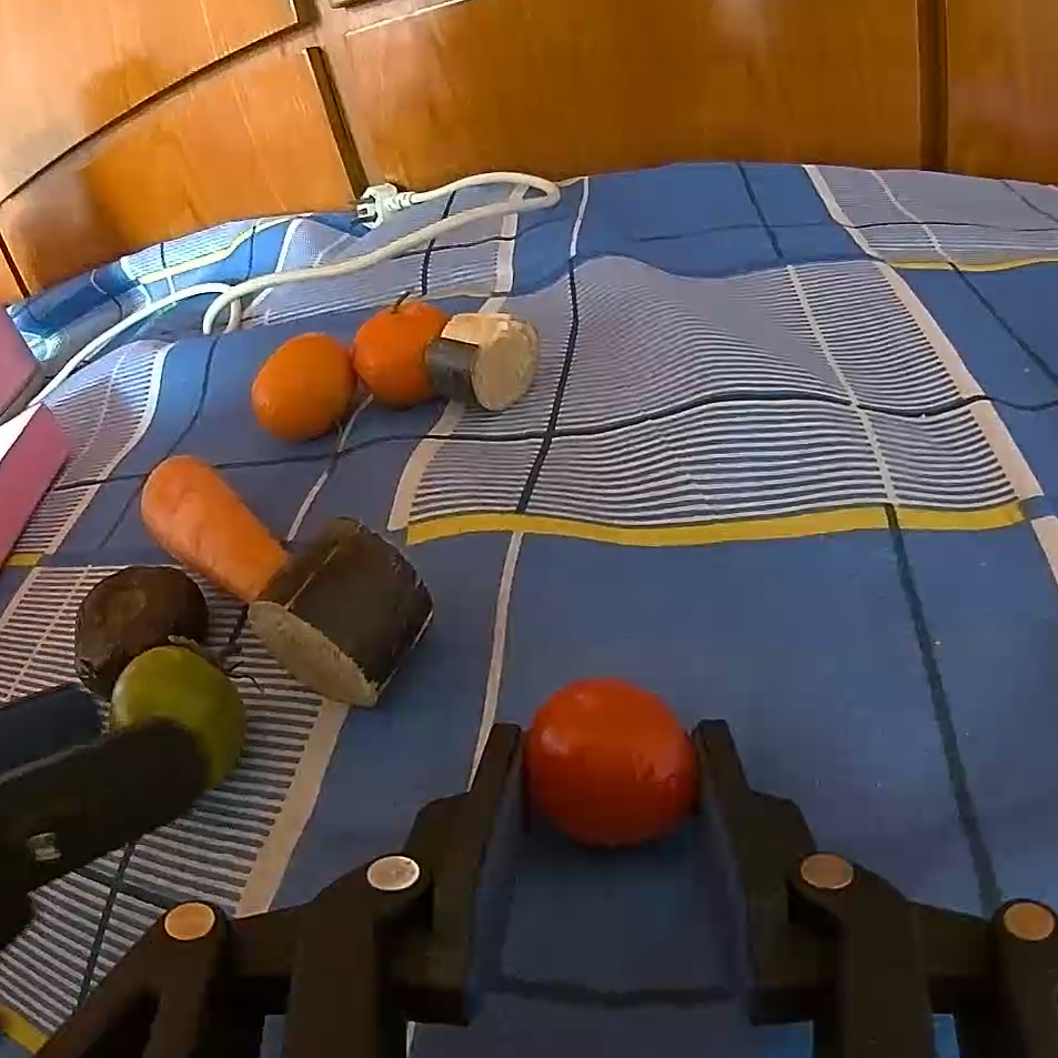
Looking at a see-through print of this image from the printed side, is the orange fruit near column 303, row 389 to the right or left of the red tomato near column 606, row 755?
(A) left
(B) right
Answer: (A) left
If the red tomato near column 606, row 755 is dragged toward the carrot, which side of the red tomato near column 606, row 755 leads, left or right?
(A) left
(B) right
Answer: (A) left
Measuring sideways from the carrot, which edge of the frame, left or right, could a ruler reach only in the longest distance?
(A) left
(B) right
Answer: (B) right
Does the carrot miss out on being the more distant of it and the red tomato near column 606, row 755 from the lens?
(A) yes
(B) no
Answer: (B) no
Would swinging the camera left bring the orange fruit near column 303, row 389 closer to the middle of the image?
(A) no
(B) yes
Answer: (B) yes
